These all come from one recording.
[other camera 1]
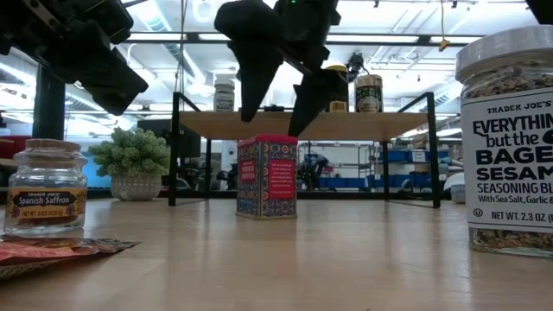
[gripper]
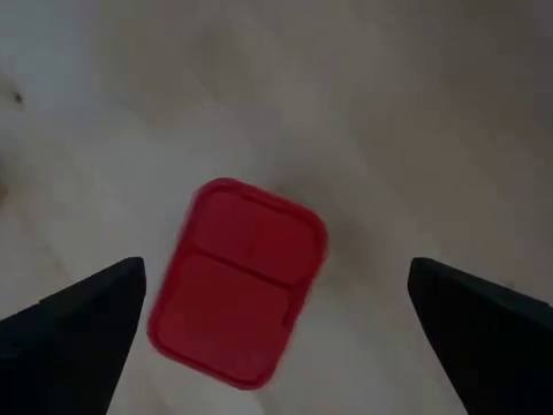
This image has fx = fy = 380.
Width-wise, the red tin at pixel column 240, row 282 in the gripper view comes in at 2 inches.
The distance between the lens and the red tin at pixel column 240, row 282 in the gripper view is 5 inches.
